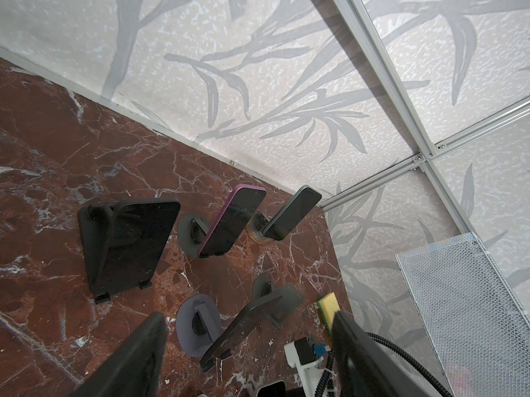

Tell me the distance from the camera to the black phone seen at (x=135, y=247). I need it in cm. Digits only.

25.2

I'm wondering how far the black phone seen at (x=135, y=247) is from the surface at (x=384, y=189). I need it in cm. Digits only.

82.6

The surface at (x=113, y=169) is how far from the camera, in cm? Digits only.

36.1

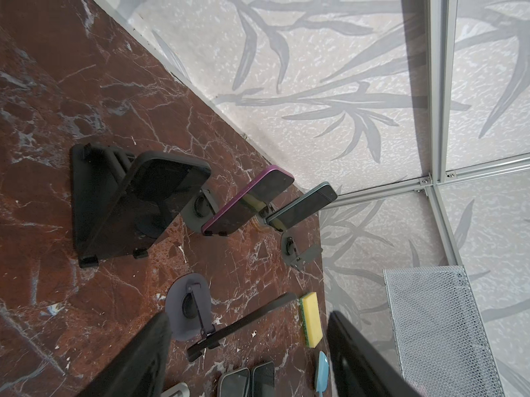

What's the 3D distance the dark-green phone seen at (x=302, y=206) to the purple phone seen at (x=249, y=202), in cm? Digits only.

17.3

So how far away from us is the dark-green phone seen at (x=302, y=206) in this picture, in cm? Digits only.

46.3

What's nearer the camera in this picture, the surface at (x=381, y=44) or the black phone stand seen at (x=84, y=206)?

black phone stand seen at (x=84, y=206)

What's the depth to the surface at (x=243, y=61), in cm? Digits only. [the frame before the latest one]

42.5

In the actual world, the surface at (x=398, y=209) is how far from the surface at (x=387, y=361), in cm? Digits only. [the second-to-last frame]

83.4

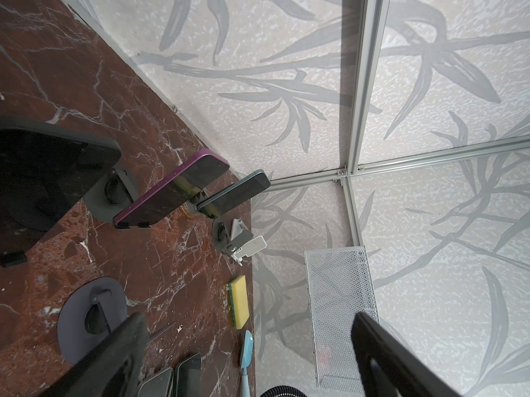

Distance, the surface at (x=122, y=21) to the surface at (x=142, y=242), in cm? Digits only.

32.4

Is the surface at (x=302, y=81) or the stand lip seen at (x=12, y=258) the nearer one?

stand lip seen at (x=12, y=258)

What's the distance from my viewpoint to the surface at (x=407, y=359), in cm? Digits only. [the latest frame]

7.0

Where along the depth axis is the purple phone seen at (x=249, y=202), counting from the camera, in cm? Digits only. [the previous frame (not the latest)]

32.0

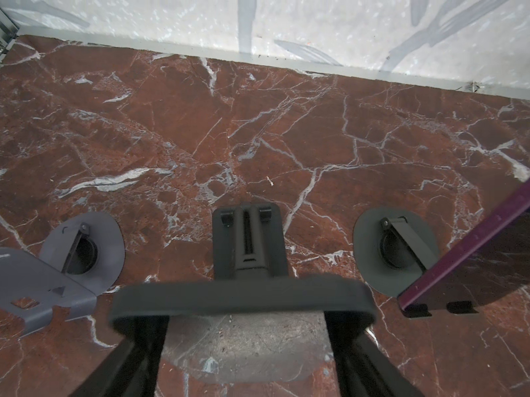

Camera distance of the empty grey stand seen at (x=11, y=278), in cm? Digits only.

13.8

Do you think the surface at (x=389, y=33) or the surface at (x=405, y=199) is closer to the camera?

surface at (x=405, y=199)

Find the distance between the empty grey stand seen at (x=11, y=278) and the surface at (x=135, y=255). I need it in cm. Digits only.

8.7

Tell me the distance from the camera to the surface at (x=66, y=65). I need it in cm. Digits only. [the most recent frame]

28.8

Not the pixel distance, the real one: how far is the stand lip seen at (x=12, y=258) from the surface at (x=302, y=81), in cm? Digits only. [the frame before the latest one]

50.9

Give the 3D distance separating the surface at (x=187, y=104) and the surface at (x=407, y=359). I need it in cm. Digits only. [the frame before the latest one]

54.2

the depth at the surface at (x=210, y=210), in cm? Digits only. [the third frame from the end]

39.4

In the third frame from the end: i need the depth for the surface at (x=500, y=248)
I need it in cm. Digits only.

63.7

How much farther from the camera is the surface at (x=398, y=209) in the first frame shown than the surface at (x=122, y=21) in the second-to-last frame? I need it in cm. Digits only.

46.2

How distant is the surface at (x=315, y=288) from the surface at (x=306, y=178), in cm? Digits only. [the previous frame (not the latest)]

37.0

